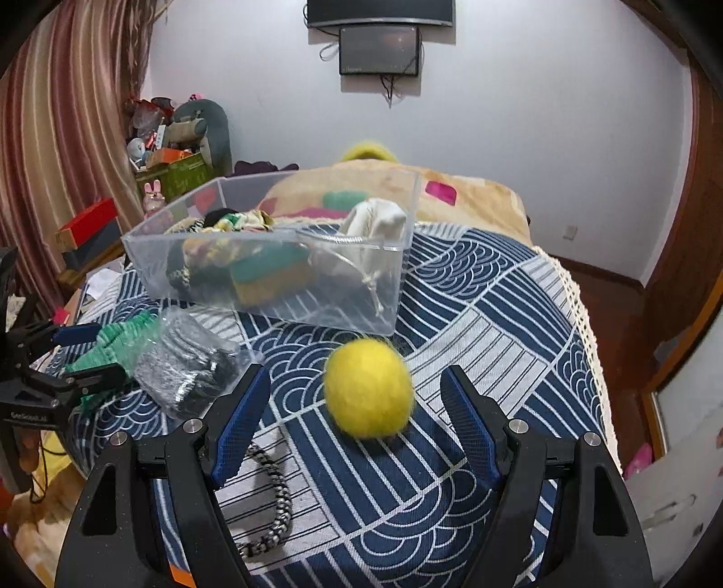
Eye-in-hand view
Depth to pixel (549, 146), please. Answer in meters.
1.045 m.
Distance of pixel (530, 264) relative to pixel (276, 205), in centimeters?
It's about 28.8 cm.
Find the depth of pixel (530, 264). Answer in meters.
Looks like 0.219 m.
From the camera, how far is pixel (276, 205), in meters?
Depth: 0.319 m.
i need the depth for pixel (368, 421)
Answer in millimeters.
It's 112 mm away.
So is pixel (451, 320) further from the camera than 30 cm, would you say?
no
